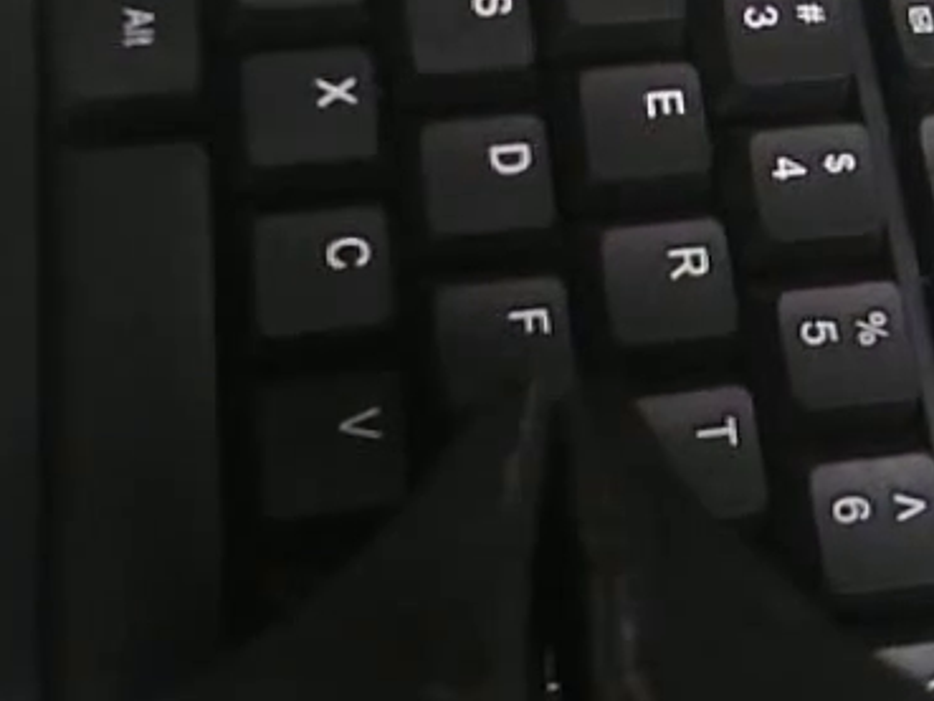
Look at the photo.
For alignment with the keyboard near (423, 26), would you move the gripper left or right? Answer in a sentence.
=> With respect to the fingers, the keyboard near (423, 26) is located on the left.
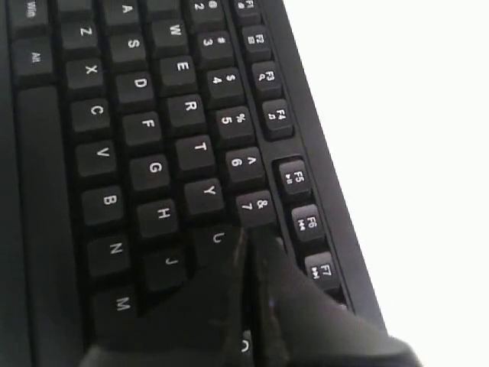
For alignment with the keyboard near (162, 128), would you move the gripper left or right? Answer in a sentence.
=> With respect to the fingers, the keyboard near (162, 128) is located on the left.
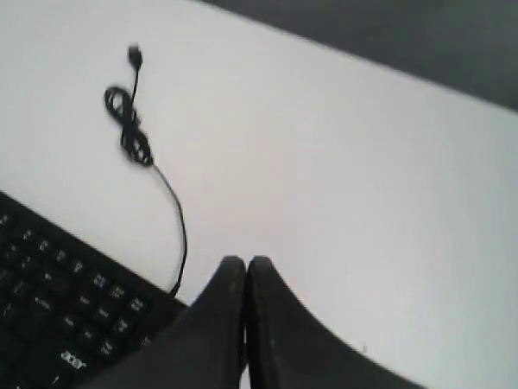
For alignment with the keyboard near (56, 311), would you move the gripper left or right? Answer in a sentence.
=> With respect to the fingers, the keyboard near (56, 311) is located on the left.
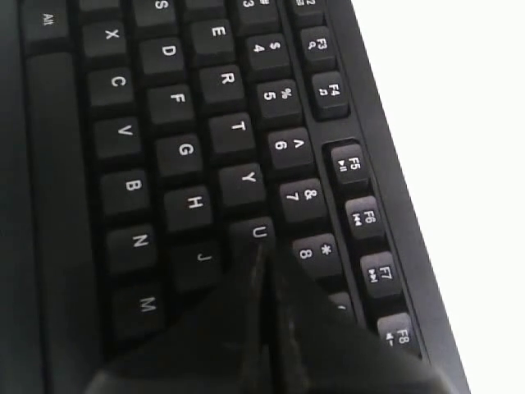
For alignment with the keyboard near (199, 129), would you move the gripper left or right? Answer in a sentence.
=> With respect to the fingers, the keyboard near (199, 129) is located on the left.
